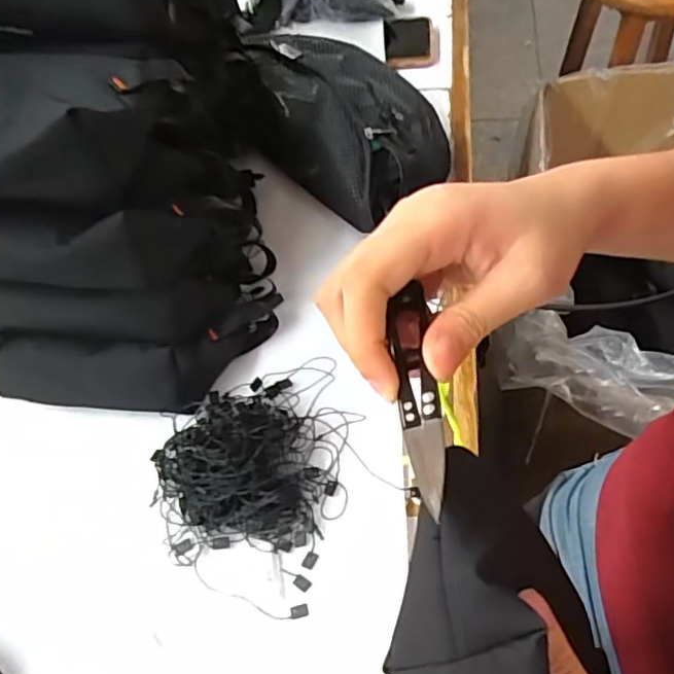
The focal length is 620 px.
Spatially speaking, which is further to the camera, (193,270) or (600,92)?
(600,92)

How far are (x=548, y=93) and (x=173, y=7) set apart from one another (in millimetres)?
637

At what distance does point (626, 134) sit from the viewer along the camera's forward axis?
0.96 meters

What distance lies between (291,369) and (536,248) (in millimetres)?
269

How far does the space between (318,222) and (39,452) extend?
286 mm

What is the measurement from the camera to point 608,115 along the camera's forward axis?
3.071 feet

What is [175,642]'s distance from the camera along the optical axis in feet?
1.19

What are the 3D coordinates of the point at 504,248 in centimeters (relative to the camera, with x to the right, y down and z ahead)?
(6.5, -3.4, 23.5)

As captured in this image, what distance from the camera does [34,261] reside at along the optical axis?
16.57 inches

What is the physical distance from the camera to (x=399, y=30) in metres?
0.72

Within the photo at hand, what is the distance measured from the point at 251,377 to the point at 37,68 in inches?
9.03

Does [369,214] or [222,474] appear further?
[369,214]

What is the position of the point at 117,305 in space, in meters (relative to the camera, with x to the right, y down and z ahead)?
(-0.144, -0.019, 0.441)

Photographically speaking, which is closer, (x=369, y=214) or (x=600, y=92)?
(x=369, y=214)

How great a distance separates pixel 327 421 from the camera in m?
0.43

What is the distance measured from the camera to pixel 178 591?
0.38 m

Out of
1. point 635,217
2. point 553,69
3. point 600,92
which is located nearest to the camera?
point 635,217

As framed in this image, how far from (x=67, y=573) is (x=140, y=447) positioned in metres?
0.09

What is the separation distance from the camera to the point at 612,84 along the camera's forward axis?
0.91 meters

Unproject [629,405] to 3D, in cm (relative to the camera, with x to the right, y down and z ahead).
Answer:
(29.1, 6.8, 57.5)

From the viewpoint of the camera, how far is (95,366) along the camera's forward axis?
0.46 m

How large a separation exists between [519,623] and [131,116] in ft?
1.17

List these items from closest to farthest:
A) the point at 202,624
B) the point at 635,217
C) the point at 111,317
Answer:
the point at 635,217
the point at 202,624
the point at 111,317
